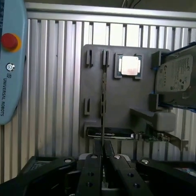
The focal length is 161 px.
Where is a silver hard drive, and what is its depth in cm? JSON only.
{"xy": [180, 79], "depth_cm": 28.3}
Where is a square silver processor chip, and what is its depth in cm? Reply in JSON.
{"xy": [129, 65], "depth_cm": 36.1}
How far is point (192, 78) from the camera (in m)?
0.255
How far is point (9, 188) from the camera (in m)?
0.074
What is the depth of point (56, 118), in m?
0.380
